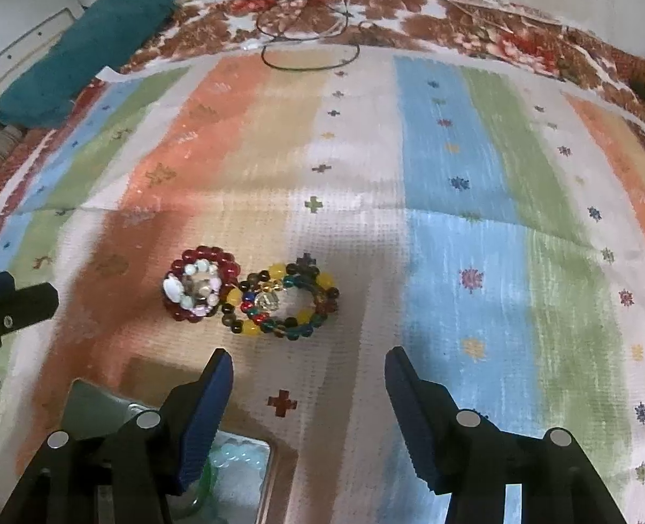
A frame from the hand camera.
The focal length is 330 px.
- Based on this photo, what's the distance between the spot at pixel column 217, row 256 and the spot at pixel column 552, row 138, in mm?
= 459
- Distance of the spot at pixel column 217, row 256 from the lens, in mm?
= 273
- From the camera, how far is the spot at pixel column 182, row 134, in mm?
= 383
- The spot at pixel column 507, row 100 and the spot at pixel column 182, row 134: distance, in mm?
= 479
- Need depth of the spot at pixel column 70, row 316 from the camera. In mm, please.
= 238
